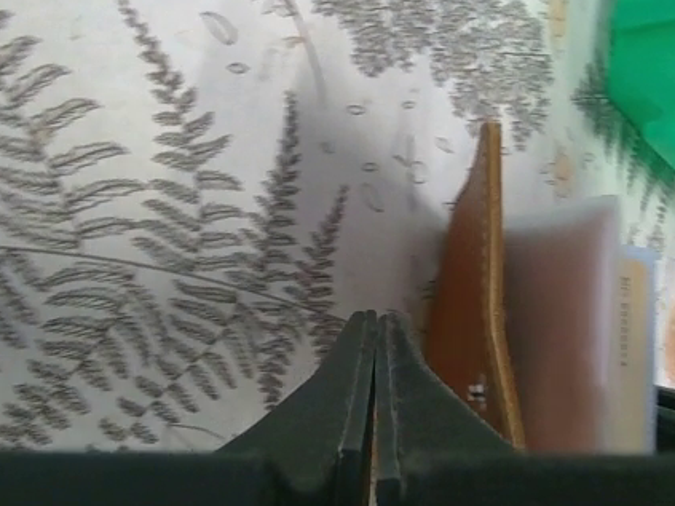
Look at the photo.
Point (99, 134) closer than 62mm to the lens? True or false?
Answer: False.
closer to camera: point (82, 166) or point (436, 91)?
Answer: point (82, 166)
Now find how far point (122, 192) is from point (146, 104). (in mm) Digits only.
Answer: 18
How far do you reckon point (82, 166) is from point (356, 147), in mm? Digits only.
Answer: 73
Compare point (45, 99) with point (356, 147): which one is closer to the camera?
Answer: point (45, 99)
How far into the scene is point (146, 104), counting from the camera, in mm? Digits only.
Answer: 139
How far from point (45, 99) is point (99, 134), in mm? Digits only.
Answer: 11
